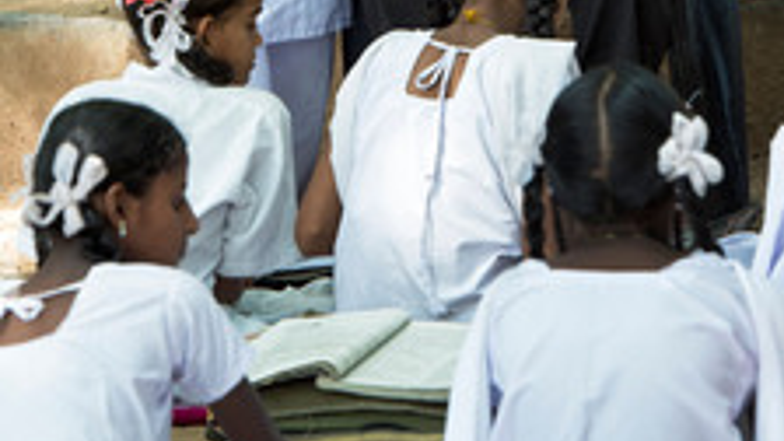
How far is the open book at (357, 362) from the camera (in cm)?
604.1
